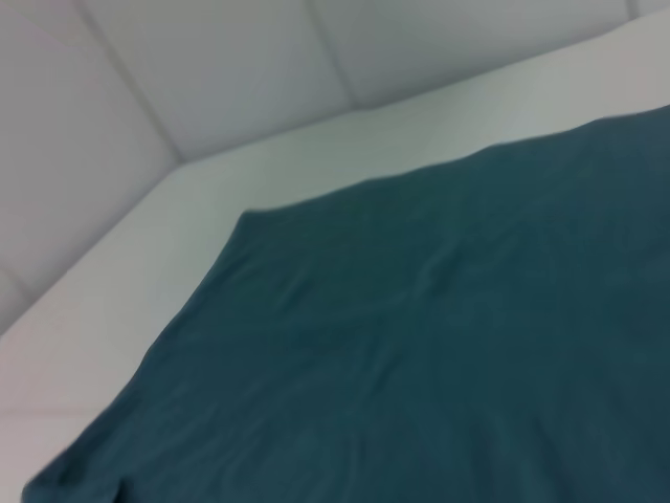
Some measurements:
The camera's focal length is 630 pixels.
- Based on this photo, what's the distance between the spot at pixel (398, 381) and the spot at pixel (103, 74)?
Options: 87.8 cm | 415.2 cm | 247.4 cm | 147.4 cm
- 87.8 cm
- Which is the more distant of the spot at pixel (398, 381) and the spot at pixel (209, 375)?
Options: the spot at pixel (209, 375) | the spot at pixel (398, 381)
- the spot at pixel (209, 375)
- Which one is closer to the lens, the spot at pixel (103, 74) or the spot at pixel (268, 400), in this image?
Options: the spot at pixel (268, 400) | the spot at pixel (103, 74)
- the spot at pixel (268, 400)
